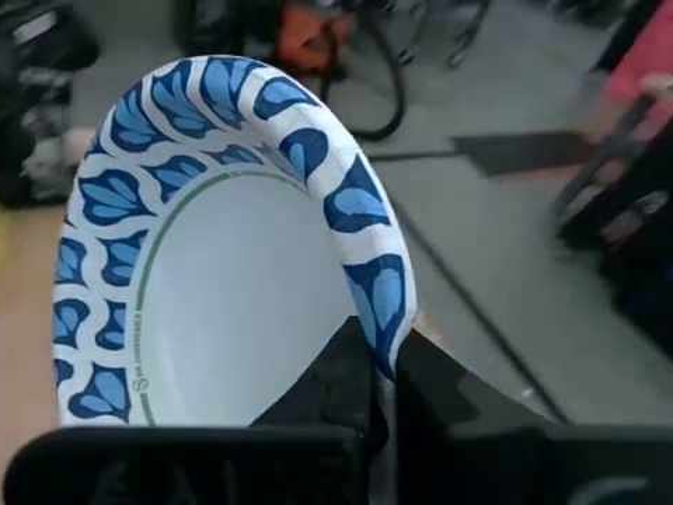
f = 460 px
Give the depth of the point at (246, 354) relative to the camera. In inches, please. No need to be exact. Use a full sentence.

The z-distance from the camera to the point at (246, 354) is 6 in.

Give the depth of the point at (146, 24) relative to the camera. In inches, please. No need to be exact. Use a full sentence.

The z-distance from the camera to the point at (146, 24) is 112 in.

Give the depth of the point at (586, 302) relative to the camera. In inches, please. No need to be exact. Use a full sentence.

The z-distance from the camera to the point at (586, 302) is 78 in.

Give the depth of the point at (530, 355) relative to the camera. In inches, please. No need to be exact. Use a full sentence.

The z-distance from the camera to the point at (530, 355) is 66 in.

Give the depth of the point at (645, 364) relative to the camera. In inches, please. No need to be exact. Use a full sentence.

The z-distance from the camera to the point at (645, 364) is 71 in.

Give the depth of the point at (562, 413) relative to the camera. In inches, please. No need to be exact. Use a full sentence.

The z-distance from the camera to the point at (562, 413) is 61 in.

